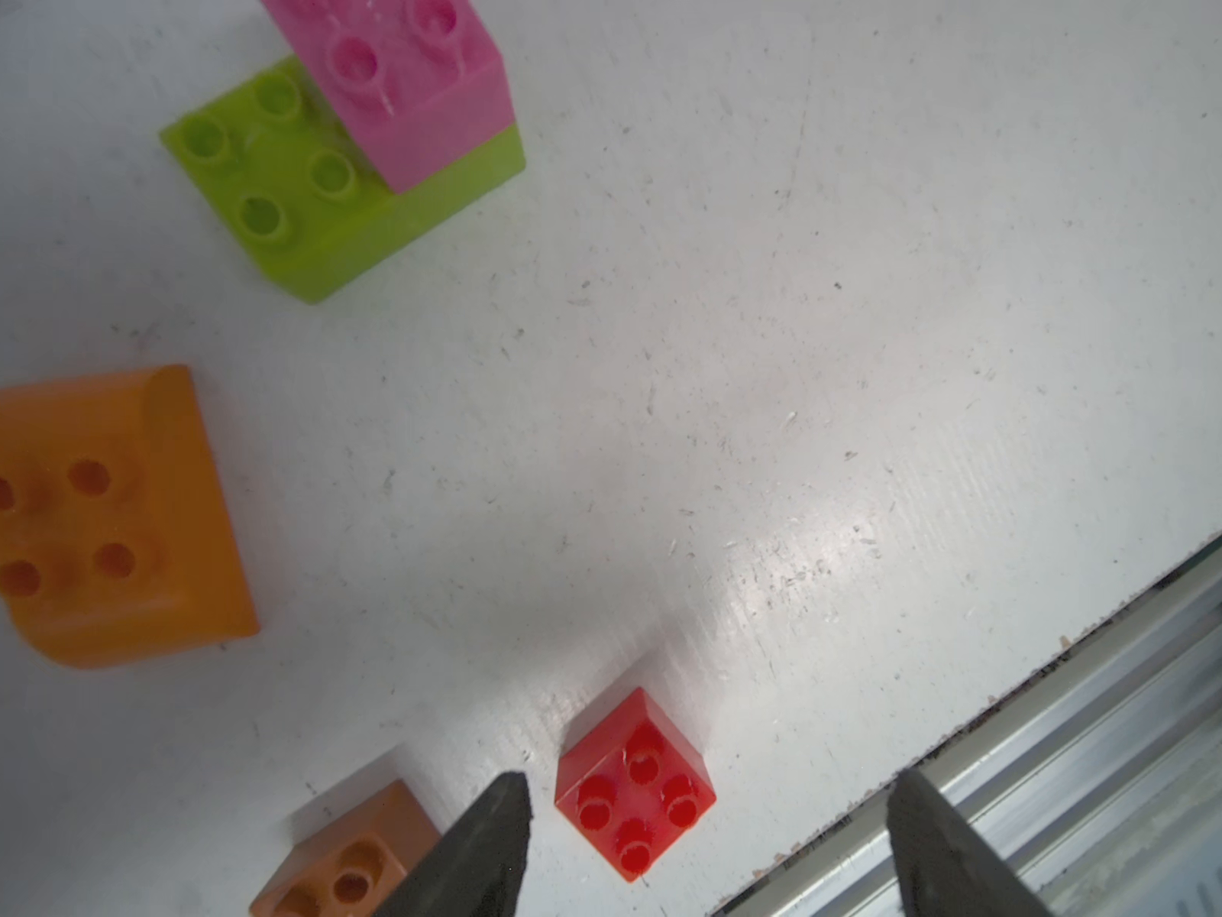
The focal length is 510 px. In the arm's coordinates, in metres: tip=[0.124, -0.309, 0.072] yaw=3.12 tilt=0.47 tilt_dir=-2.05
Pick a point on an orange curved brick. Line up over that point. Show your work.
Orange curved brick: pixel (96, 516)
Spot straight below the gripper: (641, 664)
Offset right in the image ≈ -0.115 m
Offset up in the image ≈ 0.047 m
Image right, in the arm's axes = (cos(yaw), sin(yaw)) = (cos(3.12), sin(3.12)) = (-1.000, 0.022)
Image up, in the arm's axes = (-sin(yaw), cos(yaw)) = (-0.022, -1.000)
Move = offset right × image right + offset up × image up = -0.115 × (-1.000, 0.022) + 0.047 × (-0.022, -1.000) = (0.114, -0.050) m
Target = tip + move = (0.124, -0.309) + (0.114, -0.050) = (0.238, -0.359) m
Distance to move = √(0.114² + (-0.050)²) = 0.124 m
Lined up already (within 0.02 m)? 0.124 ≥ 0.02, so no
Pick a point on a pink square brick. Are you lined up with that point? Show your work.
Pink square brick: pixel (415, 88)
Spot straight below the gripper: (641, 664)
Offset right in the image ≈ -0.049 m
Offset up in the image ≈ 0.123 m
Image right, in the arm's axes = (cos(yaw), sin(yaw)) = (cos(3.12), sin(3.12)) = (-1.000, 0.022)
Image up, in the arm's axes = (-sin(yaw), cos(yaw)) = (-0.022, -1.000)
Move = offset right × image right + offset up × image up = -0.049 × (-1.000, 0.022) + 0.123 × (-0.022, -1.000) = (0.046, -0.124) m
Target = tip + move = (0.124, -0.309) + (0.046, -0.124) = (0.170, -0.433) m
Distance to move = √(0.046² + (-0.124)²) = 0.132 m
Lined up (within 0.02 m)? 0.132 ≥ 0.02, so no
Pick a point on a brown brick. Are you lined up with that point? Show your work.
Brown brick: pixel (350, 858)
Spot straight below the gripper: (641, 664)
Offset right in the image ≈ -0.072 m
Offset up in the image ≈ -0.031 m
Image right, in the arm's axes = (cos(yaw), sin(yaw)) = (cos(3.12), sin(3.12)) = (-1.000, 0.022)
Image up, in the arm's axes = (-sin(yaw), cos(yaw)) = (-0.022, -1.000)
Move = offset right × image right + offset up × image up = -0.072 × (-1.000, 0.022) + (-0.031) × (-0.022, -1.000) = (0.073, 0.029) m
Target = tip + move = (0.124, -0.309) + (0.073, 0.029) = (0.197, -0.280) m
Distance to move = √(0.073² + 0.029²) = 0.079 m
Lined up (within 0.02 m)? 0.079 ≥ 0.02, so no
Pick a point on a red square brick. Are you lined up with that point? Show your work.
Red square brick: pixel (636, 781)
Spot straight below the gripper: (641, 664)
Offset right in the image ≈ -0.006 m
Offset up in the image ≈ -0.020 m
Image right, in the arm's axes = (cos(yaw), sin(yaw)) = (cos(3.12), sin(3.12)) = (-1.000, 0.022)
Image up, in the arm's axes = (-sin(yaw), cos(yaw)) = (-0.022, -1.000)
Move = offset right × image right + offset up × image up = -0.006 × (-1.000, 0.022) + (-0.020) × (-0.022, -1.000) = (0.006, 0.020) m
Target = tip + move = (0.124, -0.309) + (0.006, 0.020) = (0.130, -0.289) m
Distance to move = √(0.006² + 0.020²) = 0.021 m
Lined up (within 0.02 m)? 0.021 ≥ 0.02, so no
